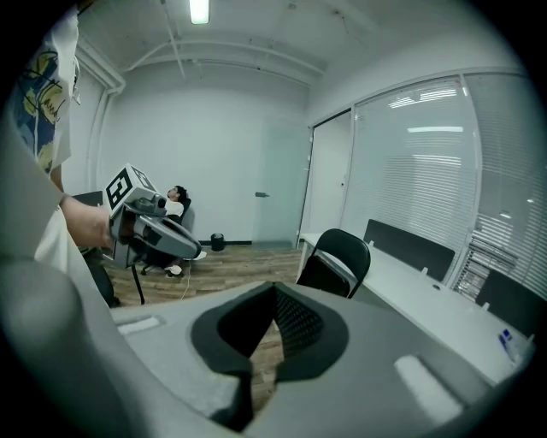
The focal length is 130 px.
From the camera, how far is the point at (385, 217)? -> 93.7 cm
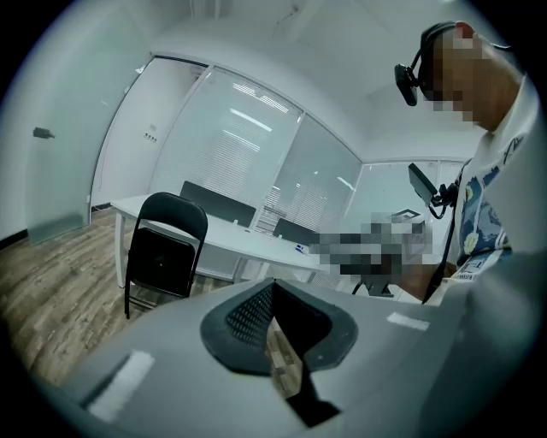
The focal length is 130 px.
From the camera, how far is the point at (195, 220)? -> 71.9 cm
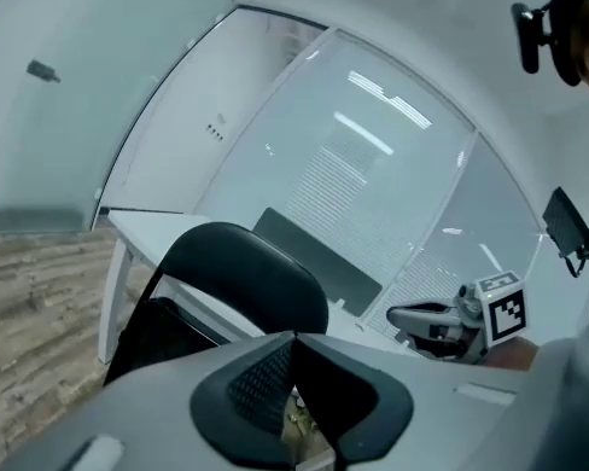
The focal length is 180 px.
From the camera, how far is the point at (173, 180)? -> 210.2 cm
